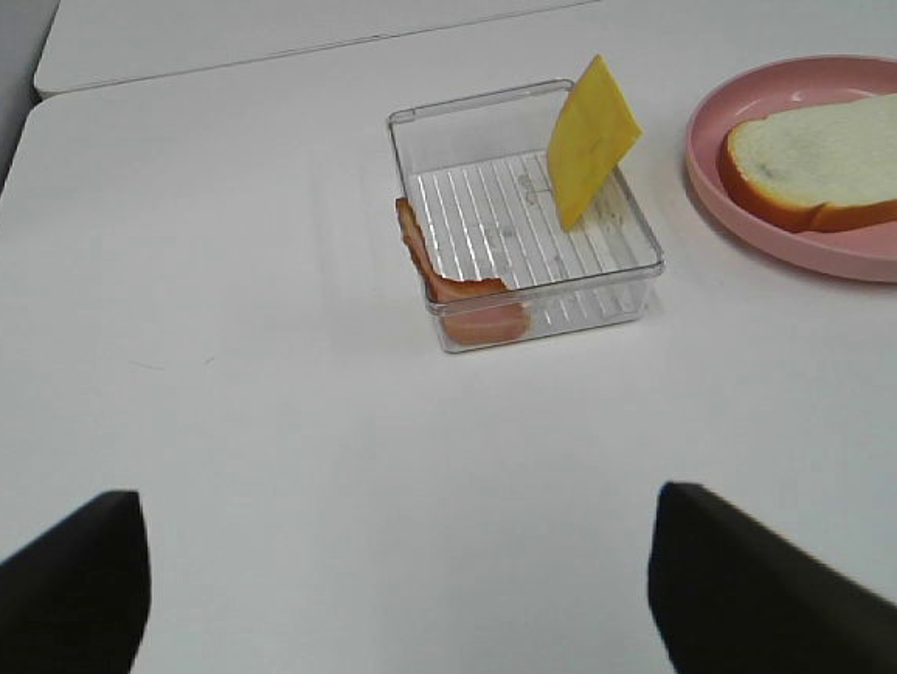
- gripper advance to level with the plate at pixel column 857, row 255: 0.310 metres
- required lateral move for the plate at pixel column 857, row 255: right
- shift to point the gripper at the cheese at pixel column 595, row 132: right 0.131 metres / up 0.021 metres
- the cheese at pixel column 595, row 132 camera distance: 0.489 metres
